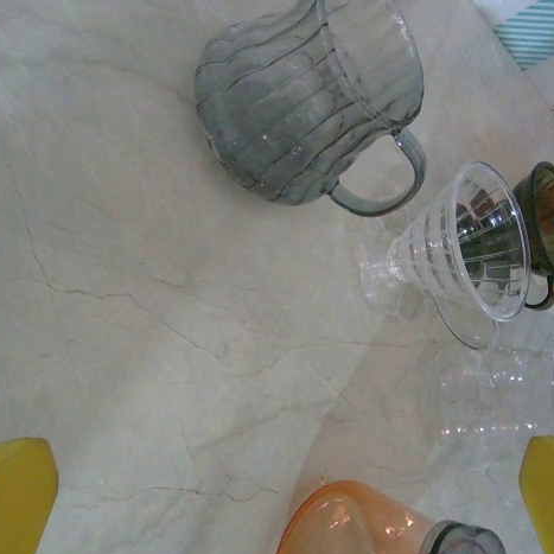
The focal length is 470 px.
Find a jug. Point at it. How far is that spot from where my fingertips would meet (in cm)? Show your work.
Where the fingertips would meet: pixel (287, 462), depth ≈ 9.3 cm
Jug: pixel (299, 88), depth ≈ 21.8 cm
Forward = object depth - fingertip depth = 21.8 - 9.3 = 12.5 cm
Right of the fingertips ≈ 0.7 cm
Down from the fingertips ≈ -12.8 cm
Straight-line distance = √(forward² + right² + down²) = √(12.5² + 0.7² + (-12.8)²) = 17.9 cm
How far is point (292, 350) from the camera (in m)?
0.284
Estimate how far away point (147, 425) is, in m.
0.219
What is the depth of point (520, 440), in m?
0.459
